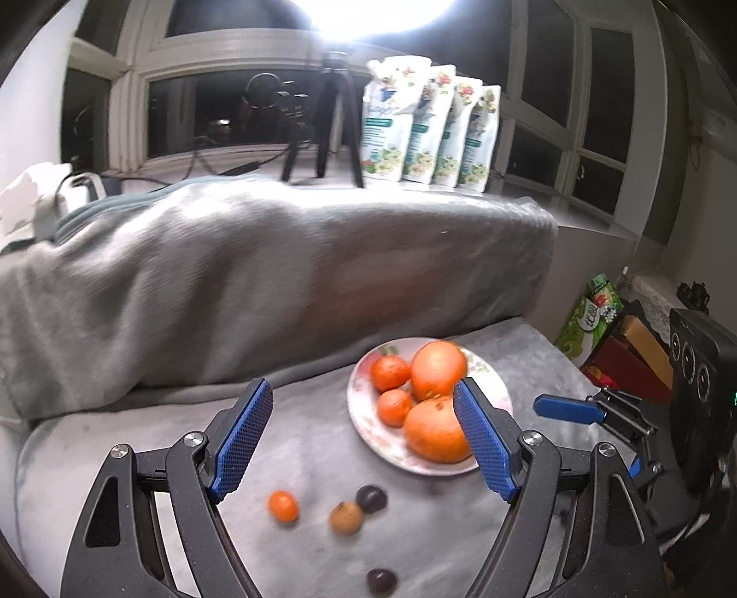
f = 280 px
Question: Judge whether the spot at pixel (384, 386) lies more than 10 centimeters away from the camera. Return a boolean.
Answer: True

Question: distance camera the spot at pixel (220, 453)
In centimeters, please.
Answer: Its depth is about 6.8 centimeters.

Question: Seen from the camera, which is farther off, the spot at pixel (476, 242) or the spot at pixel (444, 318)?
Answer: It would be the spot at pixel (444, 318).

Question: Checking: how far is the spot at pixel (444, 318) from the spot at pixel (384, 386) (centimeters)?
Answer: 14.8 centimeters

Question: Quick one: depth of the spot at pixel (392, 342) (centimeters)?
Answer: I'd say 33.5 centimeters.

